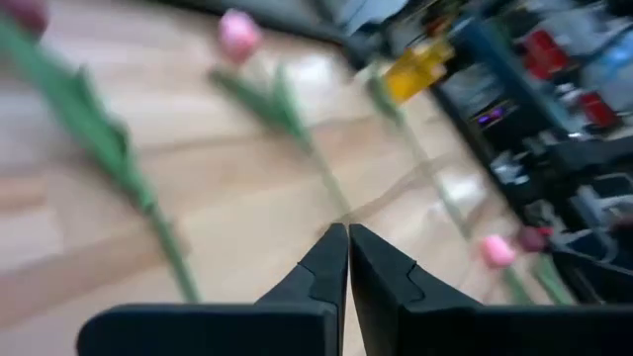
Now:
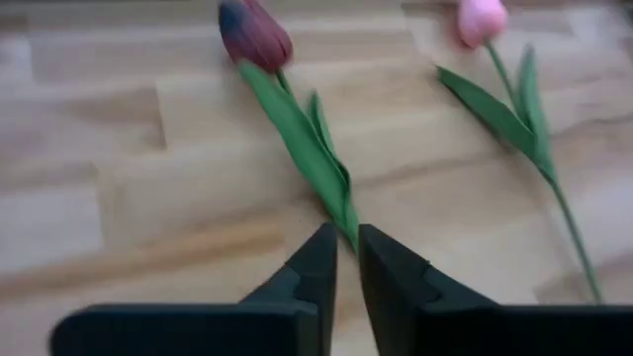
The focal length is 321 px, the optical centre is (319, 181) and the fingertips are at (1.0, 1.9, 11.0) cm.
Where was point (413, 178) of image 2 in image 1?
[198, 149]
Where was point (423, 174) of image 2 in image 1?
[206, 147]
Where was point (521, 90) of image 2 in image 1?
[276, 89]
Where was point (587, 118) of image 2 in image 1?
[327, 118]
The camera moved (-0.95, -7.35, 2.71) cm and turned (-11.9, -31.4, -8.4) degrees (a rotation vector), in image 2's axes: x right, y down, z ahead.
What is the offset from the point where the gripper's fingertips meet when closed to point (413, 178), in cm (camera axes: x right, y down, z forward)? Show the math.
Same point in image 1: (198, 149)
Lens distortion: small
Without the rotation = (198, 149) rotated by (11.9, 31.4, 8.4) degrees = (390, 76)
Parallax in y = 76 - 178 = -102 px
Pixels from centre = 76 - 181 = -105 px
Depth = (focal length * move down - pixels from centre * move ahead) / parallax = (321 * (-7.35) - (-105) * 2.71) / (-102) = (-2359.35 - (-284.55)) / (-102) = -2074.8 / (-102) = 20.3 cm
Right of the camera = (x - centre x) * depth / focal length = (413 - 319) * 20.3 / 321 = 5.9 cm
Down from the camera = (y - centre y) * depth / focal length = (178 - 181) * 20.3 / 321 = -0.2 cm
Offset = (right, down, depth) - fingertips = (5.9, -0.2, 20.3) - (1.0, 1.9, 11.0) = (4.9, -2.1, 9.3) cm
Between the fingers? no
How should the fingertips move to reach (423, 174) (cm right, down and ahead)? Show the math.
Same point in image 1: (206, 147)
Lens distortion: small
Without the rotation = (206, 147) rotated by (11.9, 31.4, 8.4) degrees = (398, 74)
Parallax in y = 74 - 174 = -100 px
Pixels from centre = 74 - 181 = -107 px
Depth = (focal length * move down - pixels from centre * move ahead) / parallax = (321 * (-7.35) - (-107) * 2.71) / (-100) = (-2359.35 - (-289.97)) / (-100) = -2069.38 / (-100) = 20.7 cm
Right of the camera = (x - centre x) * depth / focal length = (423 - 319) * 20.7 / 321 = 6.7 cm
Down from the camera = (y - centre y) * depth / focal length = (174 - 181) * 20.7 / 321 = -0.5 cm
Offset = (right, down, depth) - fingertips = (6.7, -0.5, 20.7) - (1.0, 1.9, 11.0) = (5.7, -2.4, 9.7) cm
Between the fingers? no
